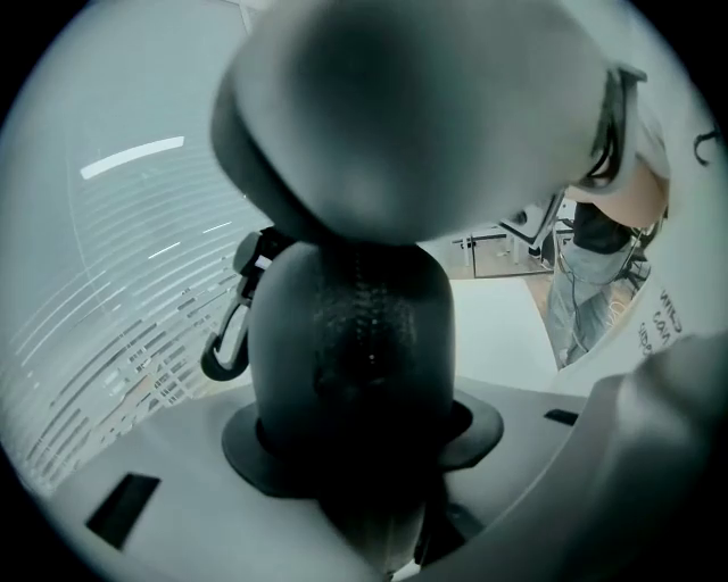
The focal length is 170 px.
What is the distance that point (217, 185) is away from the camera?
336 millimetres

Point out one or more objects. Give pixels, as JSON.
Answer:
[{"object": "big blurred dark mass", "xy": [399, 113]}, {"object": "carabiner clip", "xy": [229, 341]}]
